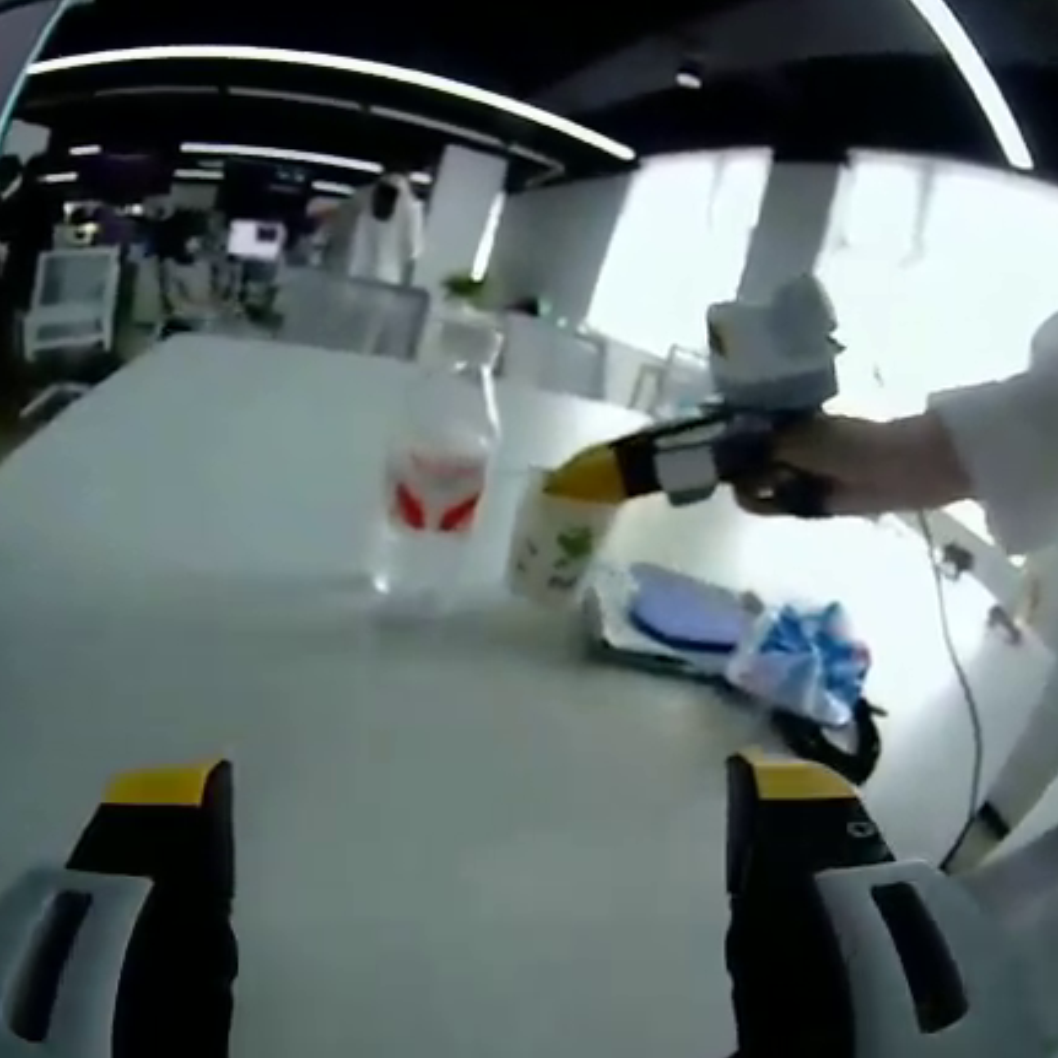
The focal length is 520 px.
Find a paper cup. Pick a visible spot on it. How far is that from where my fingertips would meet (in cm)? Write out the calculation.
Where the fingertips would meet: at (453, 742), depth ~ 12.4 cm
Paper cup: at (558, 533), depth ~ 30.3 cm
Forward = object depth - fingertip depth = 30.3 - 12.4 = 17.9 cm
Right of the fingertips ~ 5.8 cm
Down from the fingertips ~ -5.5 cm
Distance = sqrt(forward**2 + right**2 + down**2) = sqrt(17.9**2 + 5.8**2 + (-5.5)**2) = 19.6 cm
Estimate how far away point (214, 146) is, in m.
3.850
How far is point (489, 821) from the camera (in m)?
0.205
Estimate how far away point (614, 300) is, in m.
4.093
